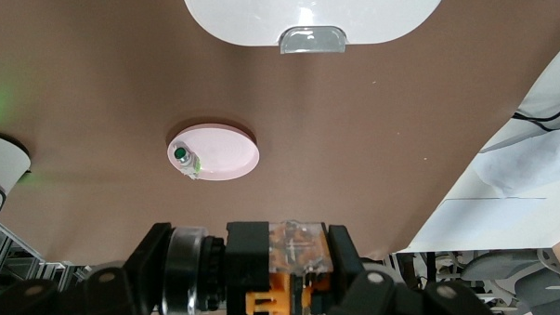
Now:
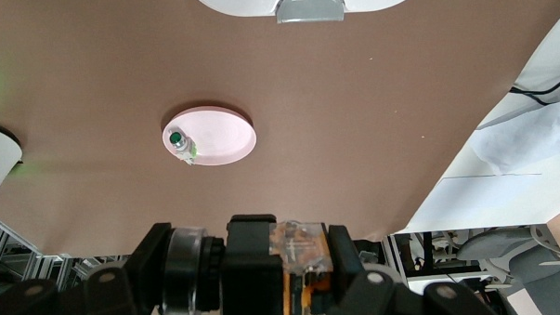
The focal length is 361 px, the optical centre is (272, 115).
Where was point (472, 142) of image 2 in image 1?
[475, 165]
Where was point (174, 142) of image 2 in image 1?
[178, 157]
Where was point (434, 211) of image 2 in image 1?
[437, 231]
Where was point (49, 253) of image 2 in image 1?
[52, 260]
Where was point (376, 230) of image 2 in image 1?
[378, 249]
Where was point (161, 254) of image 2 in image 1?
on the gripper
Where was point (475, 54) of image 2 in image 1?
[477, 80]
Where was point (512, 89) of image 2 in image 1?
[515, 115]
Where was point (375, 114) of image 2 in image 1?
[378, 135]
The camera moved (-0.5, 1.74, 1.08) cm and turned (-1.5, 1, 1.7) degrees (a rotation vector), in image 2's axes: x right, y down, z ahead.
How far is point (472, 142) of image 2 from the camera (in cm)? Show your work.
In image 1: (475, 165)
Lens distortion: small
Corrected for the turn = (475, 165) rotated by (1.5, -1, -1.7) degrees = (467, 149)
Parallax in y = 149 - 142 = 7 px, too small to triangulate
Depth ≈ 84.2 cm
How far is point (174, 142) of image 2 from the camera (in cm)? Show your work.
In image 1: (178, 157)
Lens distortion: small
Corrected for the turn = (178, 157) rotated by (1.5, -1, -1.7) degrees = (173, 150)
Parallax in y = 150 - 142 = 8 px, too small to triangulate
Depth ≈ 70.2 cm
